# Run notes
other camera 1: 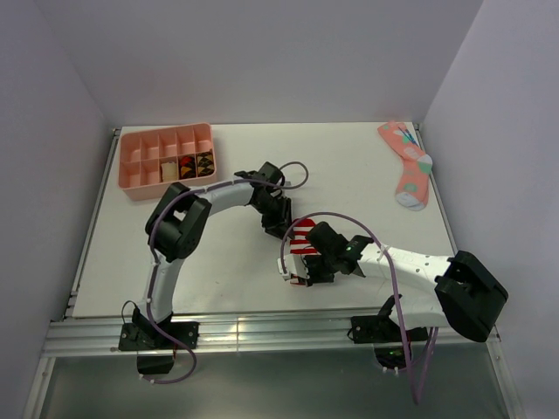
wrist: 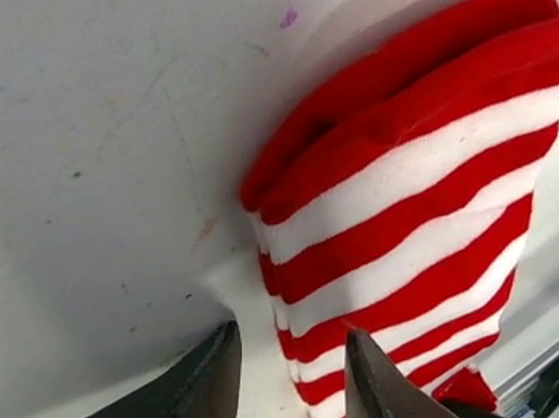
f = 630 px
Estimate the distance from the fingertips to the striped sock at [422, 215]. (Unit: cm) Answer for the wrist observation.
4.3
